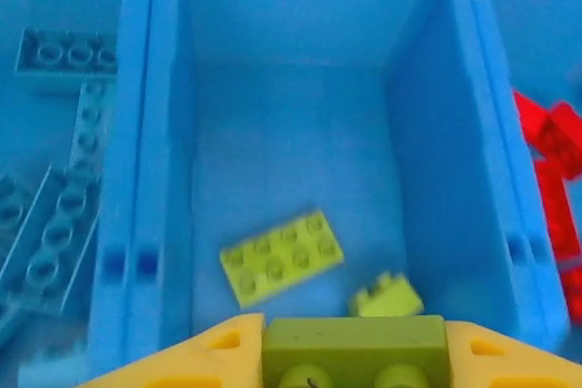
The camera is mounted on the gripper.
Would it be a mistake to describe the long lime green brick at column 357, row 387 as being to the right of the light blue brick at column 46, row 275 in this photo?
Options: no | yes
no
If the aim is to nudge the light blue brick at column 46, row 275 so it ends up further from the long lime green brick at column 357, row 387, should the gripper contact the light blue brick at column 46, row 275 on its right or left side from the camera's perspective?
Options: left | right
right
